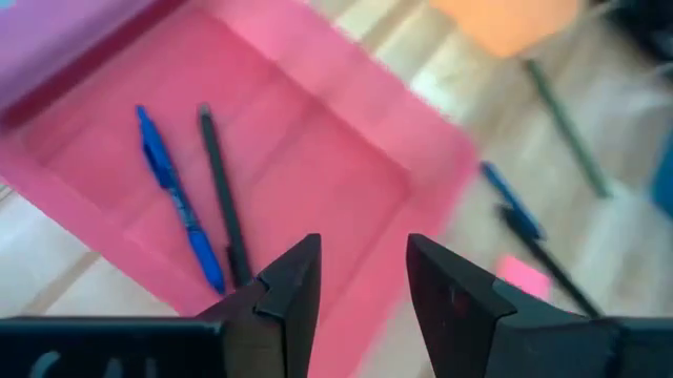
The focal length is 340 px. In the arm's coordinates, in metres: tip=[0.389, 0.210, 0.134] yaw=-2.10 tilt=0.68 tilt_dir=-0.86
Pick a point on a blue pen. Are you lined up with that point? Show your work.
Blue pen: pixel (199, 244)
Going straight down, the gripper lands at: (301, 275)
Error right in the picture: about -0.070 m
Error up in the picture: about 0.019 m
Picture right, in the arm's axes = (cos(yaw), sin(yaw)) = (cos(-2.10), sin(-2.10)) = (-0.505, -0.863)
Picture up, in the arm's axes = (-sin(yaw), cos(yaw)) = (0.863, -0.505)
Move = error right * picture right + error up * picture up = -0.070 * (-0.505, -0.863) + 0.019 * (0.863, -0.505) = (0.052, 0.051) m
Goal = tip + move = (0.389, 0.210) + (0.052, 0.051) = (0.441, 0.261) m
Distance to move = sqrt(0.052^2 + 0.051^2) = 0.073 m
Lined up (within 0.02 m)? 0.073 >= 0.02, so no
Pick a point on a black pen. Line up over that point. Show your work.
Black pen: pixel (220, 194)
Going straight down, the gripper lands at: (301, 275)
Error right in the picture: about -0.060 m
Error up in the picture: about 0.054 m
Picture right, in the arm's axes = (cos(yaw), sin(yaw)) = (cos(-2.10), sin(-2.10)) = (-0.505, -0.863)
Picture up, in the arm's axes = (-sin(yaw), cos(yaw)) = (0.863, -0.505)
Move = error right * picture right + error up * picture up = -0.060 * (-0.505, -0.863) + 0.054 * (0.863, -0.505) = (0.077, 0.025) m
Goal = tip + move = (0.389, 0.210) + (0.077, 0.025) = (0.466, 0.235) m
Distance to move = sqrt(0.077^2 + 0.025^2) = 0.081 m
Lined up already (within 0.02 m)? 0.081 >= 0.02, so no
